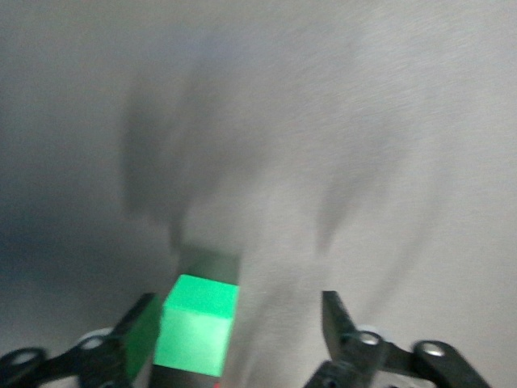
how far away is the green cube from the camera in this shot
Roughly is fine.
16 cm.
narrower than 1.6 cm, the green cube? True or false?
False.
